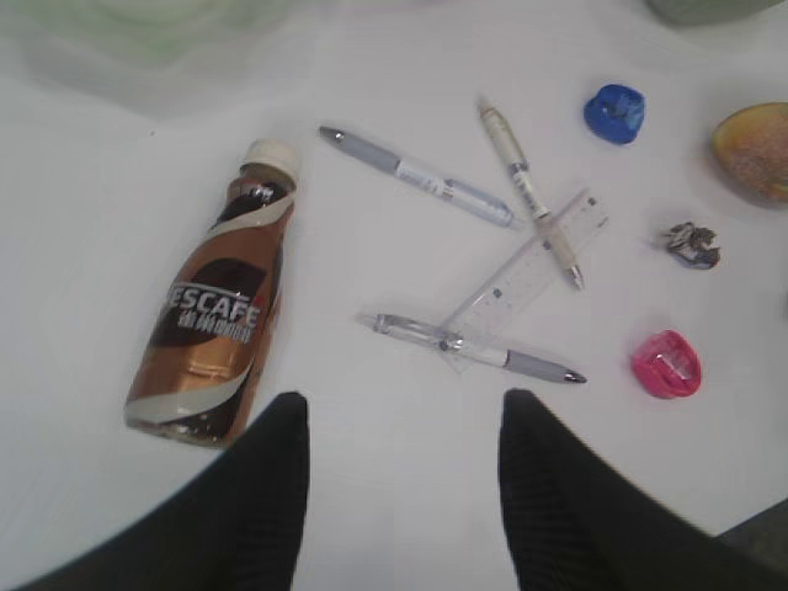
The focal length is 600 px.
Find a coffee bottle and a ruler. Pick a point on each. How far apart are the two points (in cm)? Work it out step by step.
Coffee bottle: pixel (216, 326), depth: about 29.1 cm
Ruler: pixel (528, 276), depth: about 39.0 cm
Difference across the image: about 17.3 cm
Depth difference = 39.0 - 29.1 = 9.9 cm
Straight-line distance = sqrt(difference across the image^2 + depth difference^2) = sqrt(17.3^2 + 9.9^2) = 19.9 cm
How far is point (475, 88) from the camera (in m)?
0.43
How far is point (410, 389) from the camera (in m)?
0.36
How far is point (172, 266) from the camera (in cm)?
35.2
